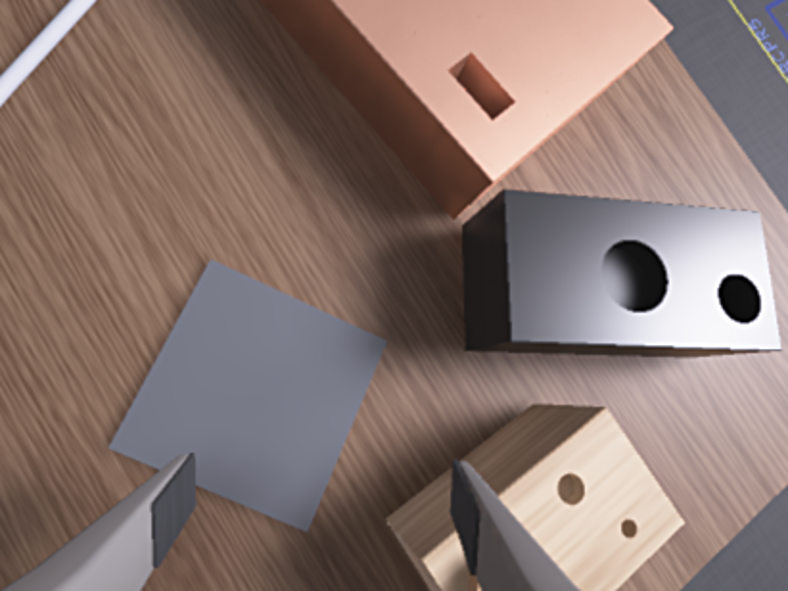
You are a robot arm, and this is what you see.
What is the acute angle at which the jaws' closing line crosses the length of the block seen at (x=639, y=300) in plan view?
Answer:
1°
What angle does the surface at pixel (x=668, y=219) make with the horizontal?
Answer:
0°
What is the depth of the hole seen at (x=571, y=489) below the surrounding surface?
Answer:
0.6 centimeters
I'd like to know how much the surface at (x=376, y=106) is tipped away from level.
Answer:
90°
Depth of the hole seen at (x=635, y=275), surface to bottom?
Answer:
1.1 centimeters
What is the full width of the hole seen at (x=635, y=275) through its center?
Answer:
3.0 centimeters
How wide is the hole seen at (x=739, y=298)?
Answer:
2.2 centimeters
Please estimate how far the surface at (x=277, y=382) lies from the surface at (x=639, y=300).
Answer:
15.7 centimeters
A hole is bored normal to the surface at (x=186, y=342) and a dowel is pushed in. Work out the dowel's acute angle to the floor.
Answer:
90°
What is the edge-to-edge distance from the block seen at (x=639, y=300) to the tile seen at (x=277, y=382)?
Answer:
3.7 centimeters
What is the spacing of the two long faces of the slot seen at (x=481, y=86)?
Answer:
1.5 centimeters
